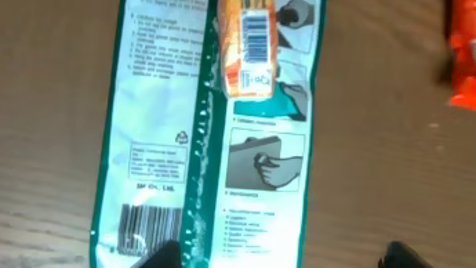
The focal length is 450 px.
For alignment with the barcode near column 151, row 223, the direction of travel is left.
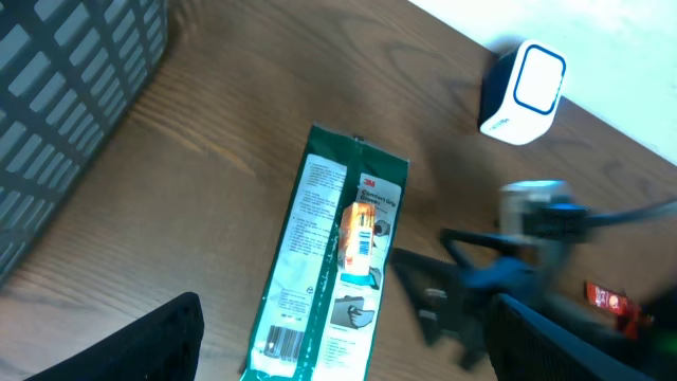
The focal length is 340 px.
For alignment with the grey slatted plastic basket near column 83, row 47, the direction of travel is left.
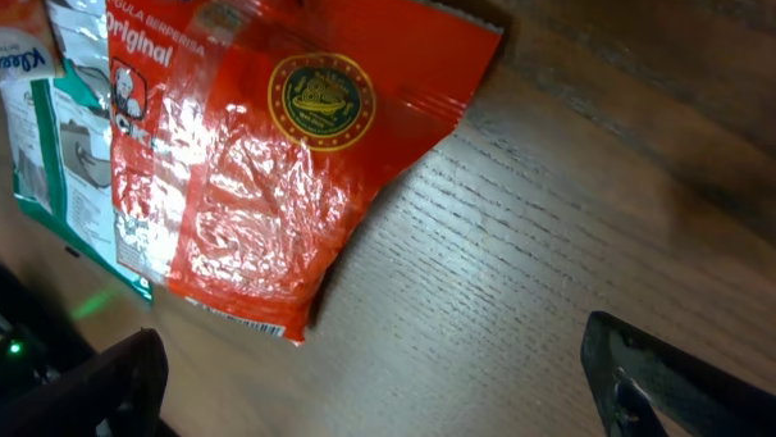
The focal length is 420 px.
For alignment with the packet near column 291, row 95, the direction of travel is left.
